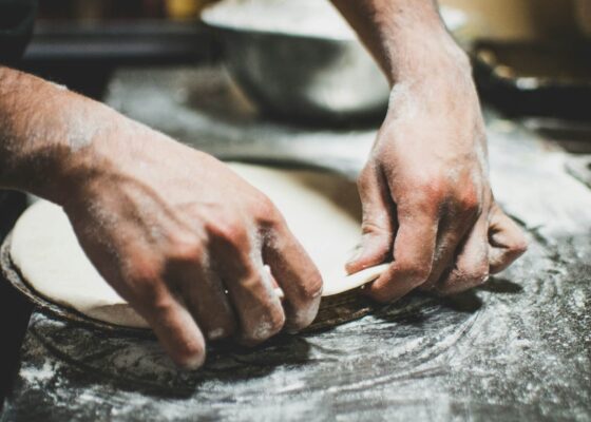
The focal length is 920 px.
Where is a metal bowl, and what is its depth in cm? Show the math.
Position in the image: (303, 74)
Opposite edges: (204, 21), (387, 99)
Span in the image = √((387 - 204)² + (99 - 21)²) = 199 px
True span ≈ 20.0 cm
Depth = focal length · true span / span in the image = 920 · 20.0 / 199 = 92.5 cm
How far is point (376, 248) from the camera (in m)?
0.593
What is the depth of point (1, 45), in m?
0.709
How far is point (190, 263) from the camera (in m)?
0.497
